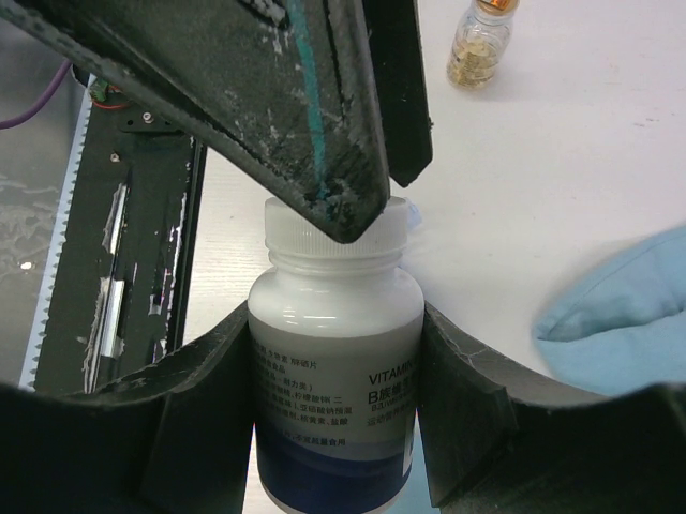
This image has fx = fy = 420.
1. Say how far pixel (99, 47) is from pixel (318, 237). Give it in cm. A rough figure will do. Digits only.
5
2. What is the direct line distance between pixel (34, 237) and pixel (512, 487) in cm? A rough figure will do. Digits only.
47
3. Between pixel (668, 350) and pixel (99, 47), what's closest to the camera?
pixel (99, 47)
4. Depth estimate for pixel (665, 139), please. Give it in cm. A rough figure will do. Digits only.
42
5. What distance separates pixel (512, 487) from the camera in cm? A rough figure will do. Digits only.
7
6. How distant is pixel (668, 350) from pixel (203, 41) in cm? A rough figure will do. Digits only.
38
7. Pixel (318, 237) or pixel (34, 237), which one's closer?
pixel (318, 237)
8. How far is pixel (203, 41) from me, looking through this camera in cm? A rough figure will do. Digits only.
6
